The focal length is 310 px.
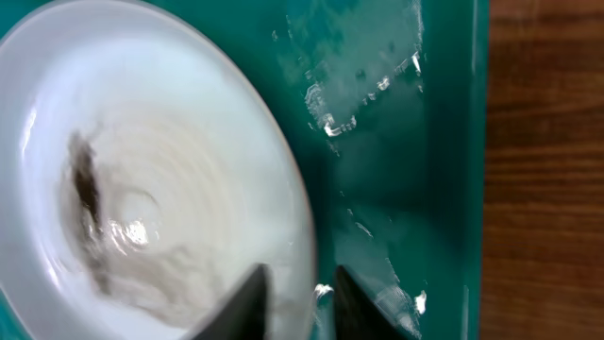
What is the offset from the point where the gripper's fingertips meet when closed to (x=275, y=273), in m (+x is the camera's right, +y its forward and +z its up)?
(-0.010, 0.036, -0.010)

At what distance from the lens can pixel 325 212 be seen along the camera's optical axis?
125mm

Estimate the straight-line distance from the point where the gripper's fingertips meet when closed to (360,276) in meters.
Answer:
0.05

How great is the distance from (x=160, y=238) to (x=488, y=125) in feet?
0.47

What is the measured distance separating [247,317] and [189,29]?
0.11m

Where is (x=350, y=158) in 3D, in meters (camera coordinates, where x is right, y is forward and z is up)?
(0.021, 0.124, 0.004)

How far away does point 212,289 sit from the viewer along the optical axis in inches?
5.46

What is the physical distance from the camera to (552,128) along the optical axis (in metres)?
0.10

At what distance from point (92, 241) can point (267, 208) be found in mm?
96

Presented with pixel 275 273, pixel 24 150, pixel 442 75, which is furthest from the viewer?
pixel 24 150

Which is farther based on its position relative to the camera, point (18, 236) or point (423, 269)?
point (18, 236)

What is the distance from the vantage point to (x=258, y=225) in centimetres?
13.0

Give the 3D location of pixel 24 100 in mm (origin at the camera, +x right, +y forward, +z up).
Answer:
(-135, 148, 33)

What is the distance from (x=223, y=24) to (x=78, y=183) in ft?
0.34

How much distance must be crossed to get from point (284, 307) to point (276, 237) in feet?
0.10

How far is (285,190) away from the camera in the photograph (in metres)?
0.12

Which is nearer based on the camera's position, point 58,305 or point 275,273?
point 275,273

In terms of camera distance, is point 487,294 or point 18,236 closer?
point 487,294

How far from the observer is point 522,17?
10.2 centimetres

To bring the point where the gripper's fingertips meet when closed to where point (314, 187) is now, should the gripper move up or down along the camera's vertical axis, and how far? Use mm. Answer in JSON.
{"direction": "up", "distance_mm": 27}

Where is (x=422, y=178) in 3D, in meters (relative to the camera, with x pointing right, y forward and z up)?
(0.047, 0.118, -0.004)

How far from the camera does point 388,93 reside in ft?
0.38

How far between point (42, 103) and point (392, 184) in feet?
0.55

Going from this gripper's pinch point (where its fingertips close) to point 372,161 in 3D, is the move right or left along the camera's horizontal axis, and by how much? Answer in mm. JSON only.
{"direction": "right", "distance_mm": 29}

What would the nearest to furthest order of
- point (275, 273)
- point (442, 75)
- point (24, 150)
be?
point (442, 75), point (275, 273), point (24, 150)

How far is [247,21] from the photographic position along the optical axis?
125mm

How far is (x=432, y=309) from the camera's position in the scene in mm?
125
